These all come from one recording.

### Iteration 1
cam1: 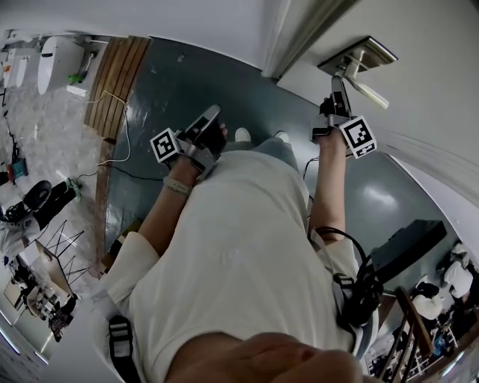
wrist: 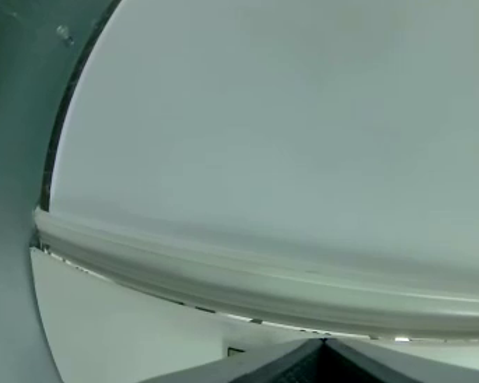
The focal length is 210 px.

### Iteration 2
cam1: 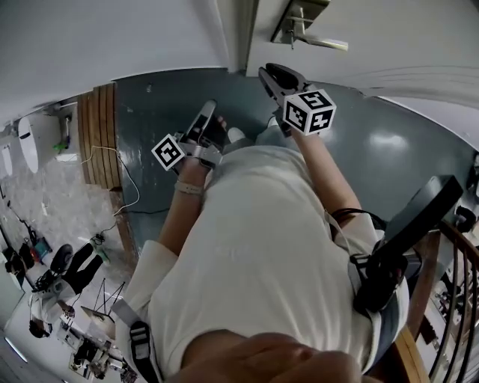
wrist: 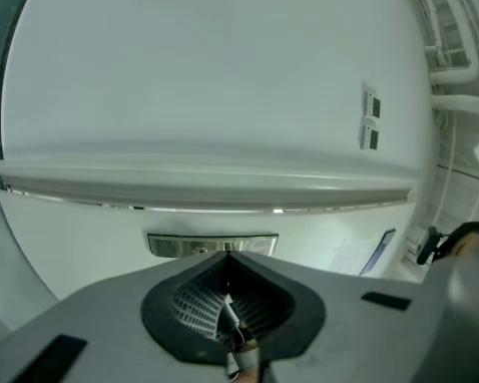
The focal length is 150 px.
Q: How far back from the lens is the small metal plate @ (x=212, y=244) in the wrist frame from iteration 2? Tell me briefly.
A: Maybe 0.380 metres.

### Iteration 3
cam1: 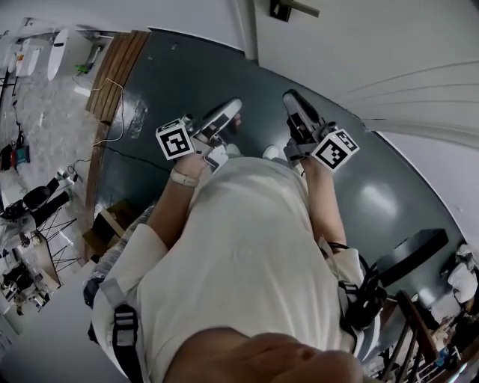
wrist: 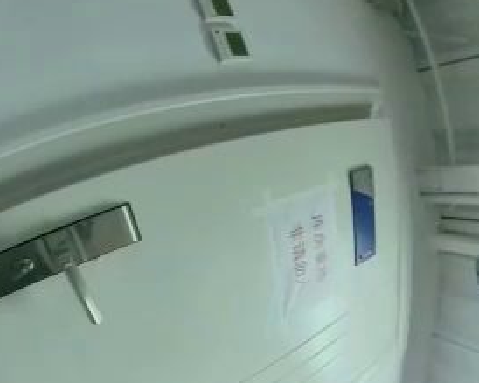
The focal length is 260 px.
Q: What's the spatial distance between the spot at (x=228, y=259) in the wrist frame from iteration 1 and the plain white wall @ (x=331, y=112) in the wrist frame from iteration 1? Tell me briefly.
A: 0.357 metres or so.
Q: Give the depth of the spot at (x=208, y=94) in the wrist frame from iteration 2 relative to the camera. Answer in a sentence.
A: The spot at (x=208, y=94) in the wrist frame from iteration 2 sits about 0.296 metres away.
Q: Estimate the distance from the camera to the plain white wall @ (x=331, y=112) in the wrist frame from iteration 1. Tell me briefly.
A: About 0.398 metres.
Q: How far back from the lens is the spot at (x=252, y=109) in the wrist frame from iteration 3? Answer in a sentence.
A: That's 0.679 metres.
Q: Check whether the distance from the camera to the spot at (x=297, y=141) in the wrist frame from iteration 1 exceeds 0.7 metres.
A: No
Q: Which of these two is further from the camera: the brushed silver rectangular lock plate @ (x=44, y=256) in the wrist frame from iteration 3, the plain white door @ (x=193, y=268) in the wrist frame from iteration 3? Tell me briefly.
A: Farther: the plain white door
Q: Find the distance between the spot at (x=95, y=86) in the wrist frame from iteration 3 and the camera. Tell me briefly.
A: Maybe 0.493 metres.
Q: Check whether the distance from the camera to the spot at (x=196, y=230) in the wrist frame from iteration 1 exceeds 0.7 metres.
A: No
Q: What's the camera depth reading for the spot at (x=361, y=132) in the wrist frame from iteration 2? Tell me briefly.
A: 0.428 metres or so.
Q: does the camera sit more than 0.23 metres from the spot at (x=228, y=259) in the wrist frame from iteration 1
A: Yes
